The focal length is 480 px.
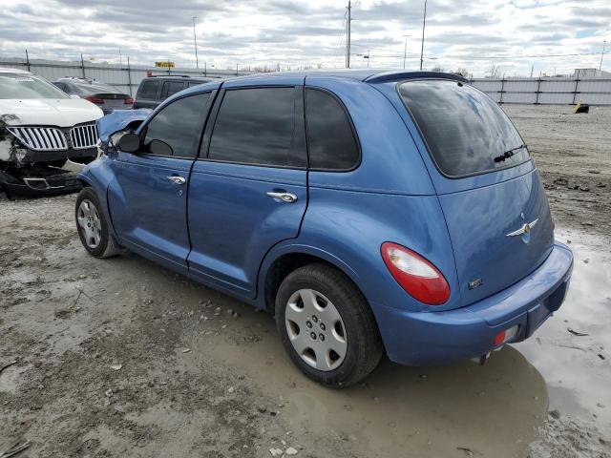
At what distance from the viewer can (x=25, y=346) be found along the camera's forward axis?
332 cm

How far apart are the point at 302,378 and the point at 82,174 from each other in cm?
311

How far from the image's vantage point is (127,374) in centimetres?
302

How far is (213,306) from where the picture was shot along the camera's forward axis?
391 centimetres

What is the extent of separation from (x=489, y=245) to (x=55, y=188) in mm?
6736

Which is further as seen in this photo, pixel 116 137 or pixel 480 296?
pixel 116 137

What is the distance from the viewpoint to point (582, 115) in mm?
26297

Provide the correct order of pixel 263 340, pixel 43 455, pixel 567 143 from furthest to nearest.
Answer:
pixel 567 143 > pixel 263 340 > pixel 43 455

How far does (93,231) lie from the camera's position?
190 inches

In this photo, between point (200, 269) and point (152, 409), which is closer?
point (152, 409)

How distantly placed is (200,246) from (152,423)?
128cm

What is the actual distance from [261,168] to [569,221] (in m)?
4.72

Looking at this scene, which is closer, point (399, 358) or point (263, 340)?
point (399, 358)

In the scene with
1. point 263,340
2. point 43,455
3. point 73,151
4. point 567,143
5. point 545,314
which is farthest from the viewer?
point 567,143

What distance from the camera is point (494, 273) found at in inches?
98.8

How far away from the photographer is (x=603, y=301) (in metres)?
3.97

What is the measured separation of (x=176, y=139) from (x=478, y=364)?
2.69 m

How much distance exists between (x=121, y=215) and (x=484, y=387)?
126 inches

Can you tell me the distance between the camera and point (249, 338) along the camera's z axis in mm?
3457

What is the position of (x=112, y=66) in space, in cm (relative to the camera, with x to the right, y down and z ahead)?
(-1197, -1008, 2978)

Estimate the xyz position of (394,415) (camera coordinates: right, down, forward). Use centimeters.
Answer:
(50, 104, 267)

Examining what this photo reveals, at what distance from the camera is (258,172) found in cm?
299

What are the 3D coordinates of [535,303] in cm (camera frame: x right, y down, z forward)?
(123, 40, 259)
